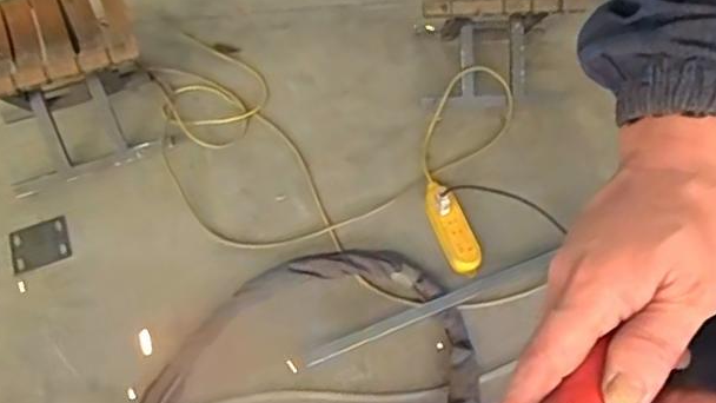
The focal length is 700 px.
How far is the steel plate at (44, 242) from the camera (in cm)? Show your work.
Edges: (10, 255), (69, 235)
Real size ~ 11.6 cm
Size in pixels = sqrt((69 - 10)**2 + (255 - 235)**2) = 62 px
Depth = focal length * real size / size in pixels = 700 * 11.6 / 62 = 131.0 cm
